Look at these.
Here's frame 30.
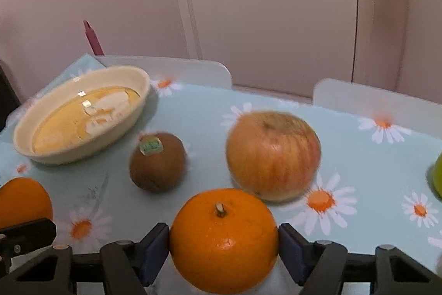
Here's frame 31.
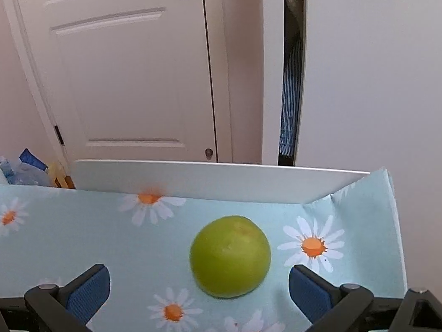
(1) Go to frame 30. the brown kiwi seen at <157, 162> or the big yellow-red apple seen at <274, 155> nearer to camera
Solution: the big yellow-red apple
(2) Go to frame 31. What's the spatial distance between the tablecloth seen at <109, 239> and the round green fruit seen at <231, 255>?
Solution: approx. 4.7 inches
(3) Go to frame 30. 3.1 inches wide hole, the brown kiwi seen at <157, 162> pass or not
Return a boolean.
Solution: true
